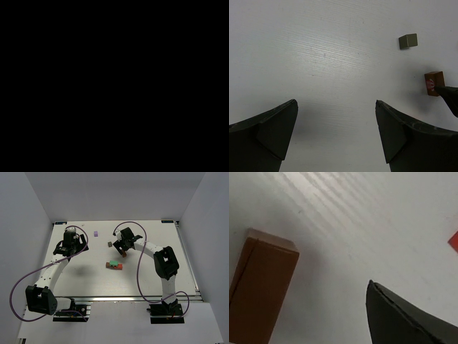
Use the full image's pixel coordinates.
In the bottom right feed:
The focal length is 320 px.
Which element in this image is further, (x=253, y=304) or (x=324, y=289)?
(x=324, y=289)

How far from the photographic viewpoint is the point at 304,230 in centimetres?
19.6

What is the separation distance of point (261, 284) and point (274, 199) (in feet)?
0.17

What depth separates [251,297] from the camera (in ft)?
0.55

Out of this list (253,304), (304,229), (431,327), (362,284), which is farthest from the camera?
(362,284)

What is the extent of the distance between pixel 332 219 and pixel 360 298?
0.06 metres

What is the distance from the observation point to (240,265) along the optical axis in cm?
16.2

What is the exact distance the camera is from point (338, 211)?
199mm

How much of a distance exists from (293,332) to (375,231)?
8.4 centimetres

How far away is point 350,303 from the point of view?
21.8 centimetres

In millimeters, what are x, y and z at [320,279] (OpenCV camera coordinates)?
(-15, 13, 207)

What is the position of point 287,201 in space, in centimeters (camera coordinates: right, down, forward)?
(-3.3, -3.3, 18.8)

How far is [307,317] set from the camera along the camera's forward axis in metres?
0.21

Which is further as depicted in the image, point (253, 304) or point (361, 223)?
point (361, 223)

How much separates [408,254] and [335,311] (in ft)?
0.20

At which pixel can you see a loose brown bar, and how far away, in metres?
[258, 289], 0.166 metres

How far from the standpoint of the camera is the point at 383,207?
0.21 meters

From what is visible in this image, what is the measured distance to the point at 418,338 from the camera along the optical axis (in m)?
0.09
